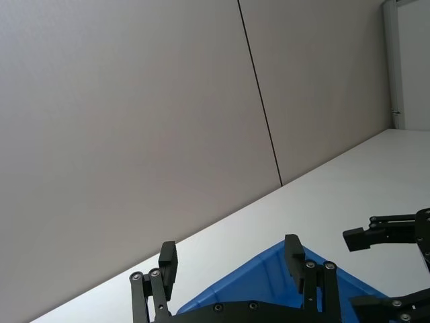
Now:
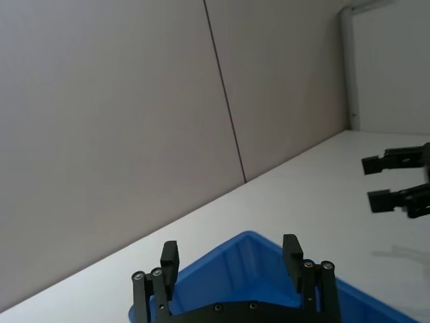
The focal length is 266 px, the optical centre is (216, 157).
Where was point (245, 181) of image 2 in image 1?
[281, 184]
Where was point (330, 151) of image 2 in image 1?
[371, 152]
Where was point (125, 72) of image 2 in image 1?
[164, 81]
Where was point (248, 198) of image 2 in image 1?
[285, 202]
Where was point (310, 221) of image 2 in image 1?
[351, 228]
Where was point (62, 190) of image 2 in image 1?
[108, 195]
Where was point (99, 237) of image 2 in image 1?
[142, 238]
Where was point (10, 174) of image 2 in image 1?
[64, 181]
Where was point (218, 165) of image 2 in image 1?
[254, 169]
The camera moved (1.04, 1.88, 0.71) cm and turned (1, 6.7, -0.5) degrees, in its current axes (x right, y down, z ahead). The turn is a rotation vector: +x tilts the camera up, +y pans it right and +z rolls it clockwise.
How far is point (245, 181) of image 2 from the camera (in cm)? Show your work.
Same point in image 1: (281, 184)
Lens distortion: small
Without the rotation = (281, 184) rotated by (-1, -6.7, 0.5) degrees = (249, 189)
Parallax in y = 189 − 181 = 8 px, too small to triangulate
Depth by eye ≈ 66.5 cm
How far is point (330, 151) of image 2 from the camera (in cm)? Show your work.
Same point in image 1: (371, 152)
Lens distortion: small
Without the rotation = (371, 152) rotated by (-1, -6.7, 0.5) degrees = (332, 158)
Parallax in y = 158 − 151 = 7 px, too small to triangulate
Depth by eye ≈ 72.1 cm
